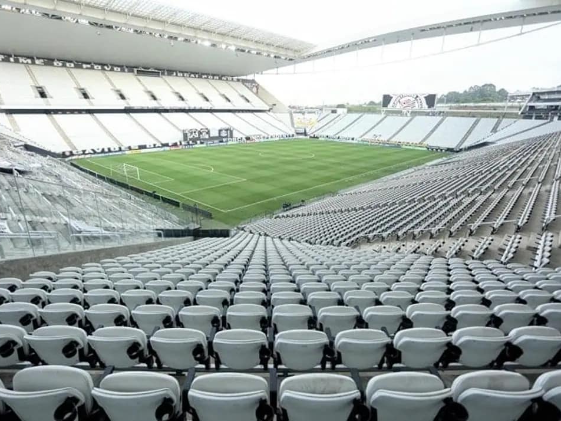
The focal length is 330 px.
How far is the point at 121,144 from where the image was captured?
159 feet

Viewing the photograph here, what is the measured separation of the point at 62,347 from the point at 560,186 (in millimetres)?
20139

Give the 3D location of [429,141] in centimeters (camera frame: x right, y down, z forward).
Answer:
(2653, -1236, 6037)

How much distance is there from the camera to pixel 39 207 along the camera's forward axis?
10.2 metres

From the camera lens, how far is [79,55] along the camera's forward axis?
182 feet

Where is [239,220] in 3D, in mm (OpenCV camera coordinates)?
(-2918, 732, 23601)

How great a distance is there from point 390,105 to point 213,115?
37.4 m

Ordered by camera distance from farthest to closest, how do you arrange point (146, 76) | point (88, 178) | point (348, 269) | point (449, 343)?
point (146, 76) > point (88, 178) > point (348, 269) > point (449, 343)

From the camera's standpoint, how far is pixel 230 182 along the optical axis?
108 feet

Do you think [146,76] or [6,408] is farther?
[146,76]

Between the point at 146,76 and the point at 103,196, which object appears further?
the point at 146,76

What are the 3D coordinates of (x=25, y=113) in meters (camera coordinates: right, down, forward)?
(-36.47, -13.86, 46.78)

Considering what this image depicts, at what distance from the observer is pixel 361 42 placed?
190 ft

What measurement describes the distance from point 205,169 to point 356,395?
37443mm

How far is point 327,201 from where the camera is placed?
26783 mm

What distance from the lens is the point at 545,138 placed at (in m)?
38.3

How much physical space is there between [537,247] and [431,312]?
27.9 feet

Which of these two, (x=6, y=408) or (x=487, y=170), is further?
(x=487, y=170)

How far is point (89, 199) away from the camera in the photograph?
533 inches

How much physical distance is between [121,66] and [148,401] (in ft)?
246

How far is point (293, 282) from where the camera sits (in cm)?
646

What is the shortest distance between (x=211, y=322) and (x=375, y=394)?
2.17 m

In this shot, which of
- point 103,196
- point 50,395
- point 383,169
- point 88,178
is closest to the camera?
point 50,395
